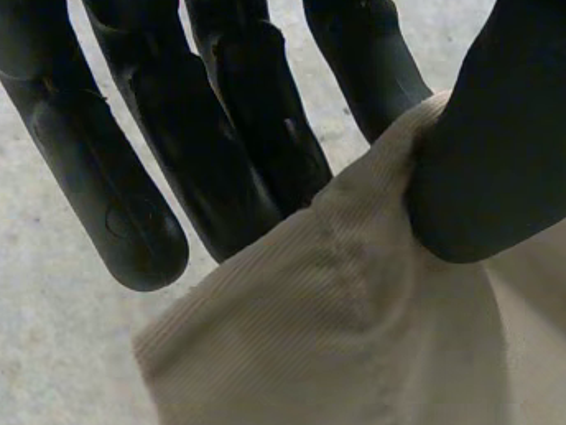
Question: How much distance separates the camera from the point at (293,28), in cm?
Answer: ~91.6 cm

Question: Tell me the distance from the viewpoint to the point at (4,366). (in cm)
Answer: ~66.5 cm

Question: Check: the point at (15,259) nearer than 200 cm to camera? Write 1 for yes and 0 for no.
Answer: 1

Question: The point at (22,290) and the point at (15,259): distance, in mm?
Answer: ~34 mm

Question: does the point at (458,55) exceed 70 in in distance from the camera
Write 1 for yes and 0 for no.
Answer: 0

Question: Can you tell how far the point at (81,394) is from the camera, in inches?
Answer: ~27.0 in

